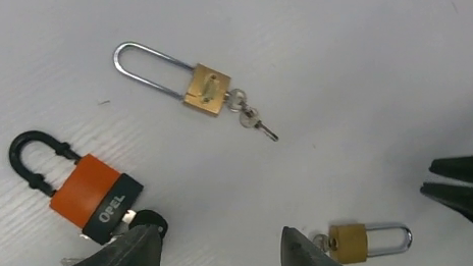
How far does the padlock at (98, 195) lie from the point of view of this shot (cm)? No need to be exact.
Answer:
Around 24 cm.
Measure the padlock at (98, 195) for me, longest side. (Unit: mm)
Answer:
I'd put the padlock at (98, 195) at 84 mm.
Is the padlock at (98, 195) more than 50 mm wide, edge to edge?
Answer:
no
